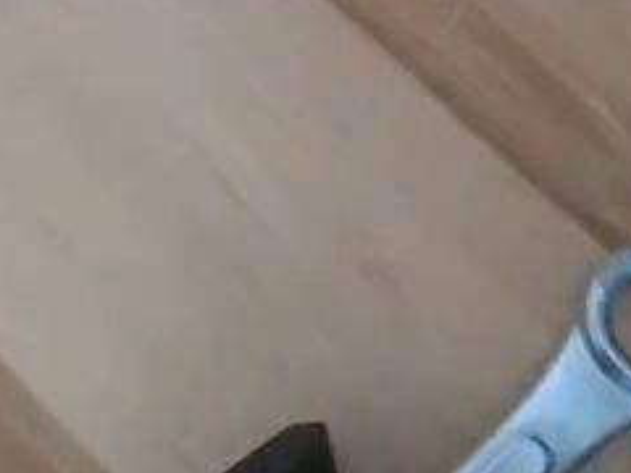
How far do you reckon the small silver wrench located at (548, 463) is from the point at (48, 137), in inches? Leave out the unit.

3

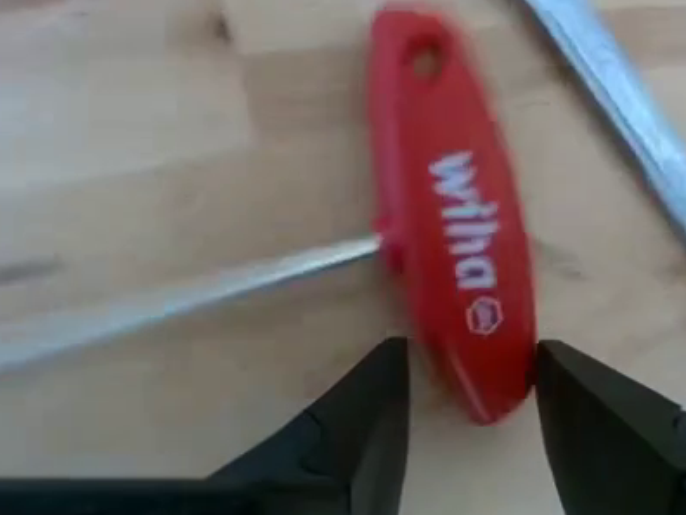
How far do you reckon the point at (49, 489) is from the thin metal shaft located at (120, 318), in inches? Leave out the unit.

3

